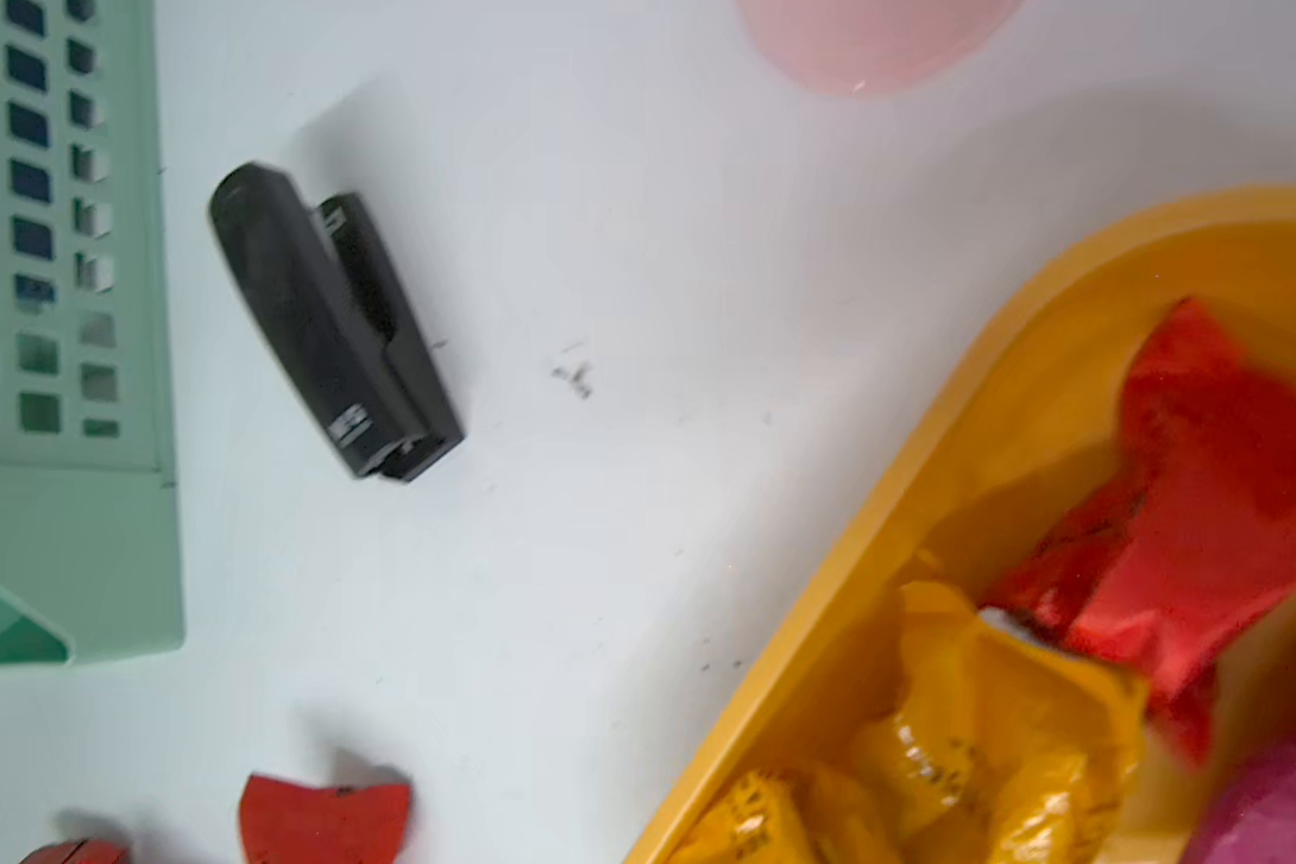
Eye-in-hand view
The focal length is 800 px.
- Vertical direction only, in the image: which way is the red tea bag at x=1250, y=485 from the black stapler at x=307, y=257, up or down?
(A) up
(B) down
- (B)
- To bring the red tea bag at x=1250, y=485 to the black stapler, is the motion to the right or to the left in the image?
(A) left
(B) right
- (A)
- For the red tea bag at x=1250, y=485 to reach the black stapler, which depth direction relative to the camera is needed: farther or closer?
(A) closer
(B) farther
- (B)
